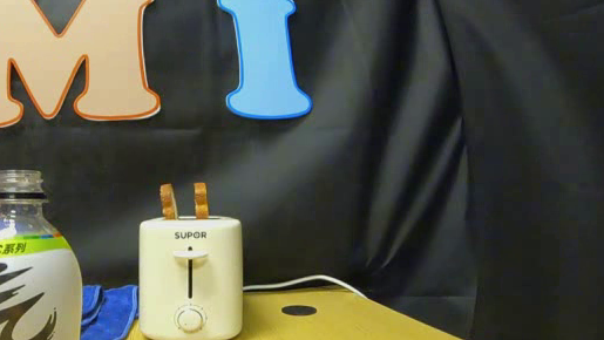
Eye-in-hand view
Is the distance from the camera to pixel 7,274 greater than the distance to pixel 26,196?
No
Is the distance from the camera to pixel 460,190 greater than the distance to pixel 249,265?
Yes
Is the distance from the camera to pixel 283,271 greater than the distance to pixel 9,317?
Yes
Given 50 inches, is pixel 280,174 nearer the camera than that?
Yes
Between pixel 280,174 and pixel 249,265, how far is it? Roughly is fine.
Roughly 9 inches
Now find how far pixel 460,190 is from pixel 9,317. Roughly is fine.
Roughly 38 inches
